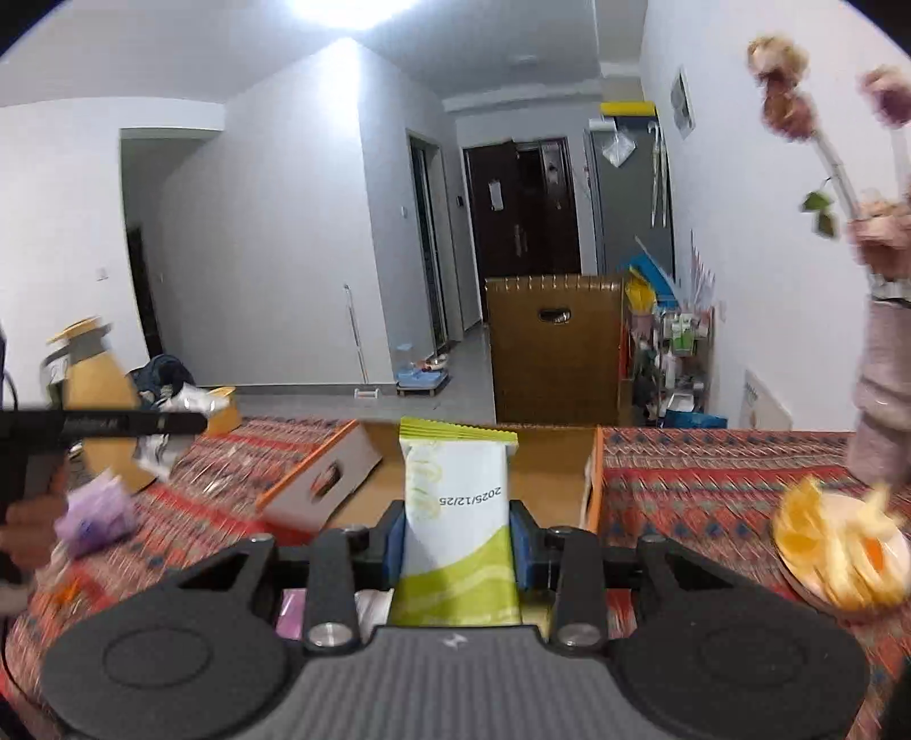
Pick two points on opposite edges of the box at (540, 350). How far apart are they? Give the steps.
True size ~ 37.3 cm
Edge pixels: (491, 350), (619, 350)
Size in pixels = 619 - 491 = 128 px
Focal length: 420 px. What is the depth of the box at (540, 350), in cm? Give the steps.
Depth = focal length * true size / size in pixels = 420 * 37.3 / 128 = 122.4 cm
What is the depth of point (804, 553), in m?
0.274
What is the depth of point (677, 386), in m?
1.904
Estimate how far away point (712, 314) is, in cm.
169.3
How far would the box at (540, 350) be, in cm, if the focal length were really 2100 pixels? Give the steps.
Depth = focal length * true size / size in pixels = 2100 * 37.3 / 128 = 612.0 cm
